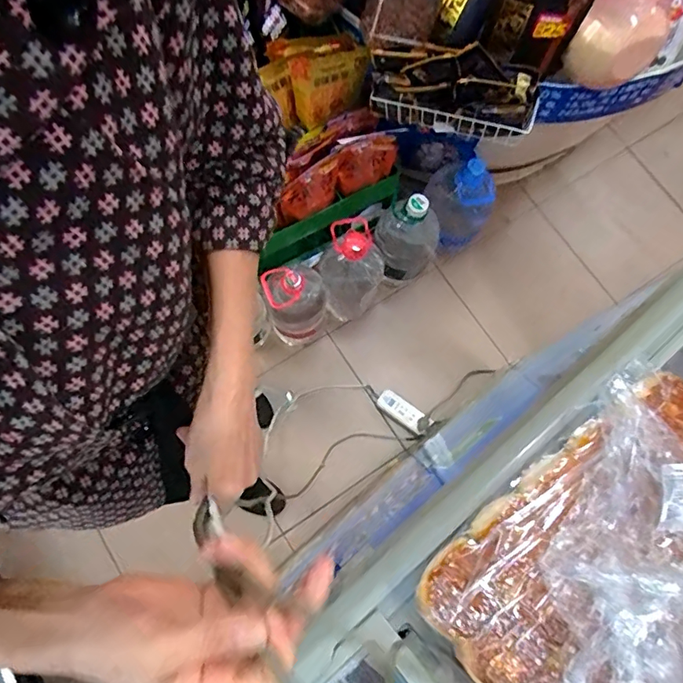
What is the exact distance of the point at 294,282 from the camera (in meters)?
1.144

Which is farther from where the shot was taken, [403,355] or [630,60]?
[403,355]

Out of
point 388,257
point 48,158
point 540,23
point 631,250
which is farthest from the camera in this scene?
point 631,250

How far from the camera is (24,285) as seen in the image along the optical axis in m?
0.223

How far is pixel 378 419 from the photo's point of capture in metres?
1.369

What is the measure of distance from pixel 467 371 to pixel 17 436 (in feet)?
4.291

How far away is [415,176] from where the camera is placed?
1542 millimetres

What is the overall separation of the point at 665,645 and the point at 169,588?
0.403 metres

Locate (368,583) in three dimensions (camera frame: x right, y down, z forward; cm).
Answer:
(2.8, 24.8, 50.3)

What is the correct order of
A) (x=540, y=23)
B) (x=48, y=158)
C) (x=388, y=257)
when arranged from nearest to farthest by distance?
(x=48, y=158) → (x=540, y=23) → (x=388, y=257)

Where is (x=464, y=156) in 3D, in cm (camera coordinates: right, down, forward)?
(34.1, -51.3, 136.3)

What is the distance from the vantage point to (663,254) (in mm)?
1604

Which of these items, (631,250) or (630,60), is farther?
(631,250)

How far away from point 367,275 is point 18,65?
1179 millimetres

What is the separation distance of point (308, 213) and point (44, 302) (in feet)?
3.082

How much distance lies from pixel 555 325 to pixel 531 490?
112.4cm

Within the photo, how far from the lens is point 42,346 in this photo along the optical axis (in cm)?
24.4

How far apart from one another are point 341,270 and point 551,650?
1012 mm

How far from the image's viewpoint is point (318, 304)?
49.00 inches

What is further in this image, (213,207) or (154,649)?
(213,207)

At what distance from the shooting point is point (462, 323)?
1.501 metres

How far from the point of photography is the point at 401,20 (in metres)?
0.956

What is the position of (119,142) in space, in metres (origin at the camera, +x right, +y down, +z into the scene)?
(-0.098, -0.088, 0.216)
